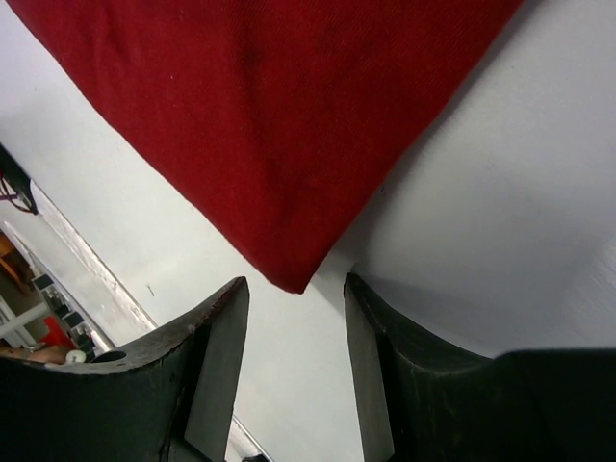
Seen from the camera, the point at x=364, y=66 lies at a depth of 92 mm.
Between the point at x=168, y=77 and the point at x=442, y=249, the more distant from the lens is the point at x=168, y=77.
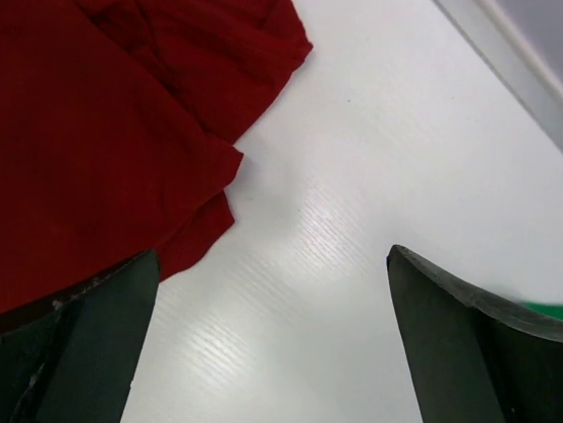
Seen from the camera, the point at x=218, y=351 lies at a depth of 278 mm.
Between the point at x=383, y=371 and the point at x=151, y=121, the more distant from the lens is the point at x=383, y=371.
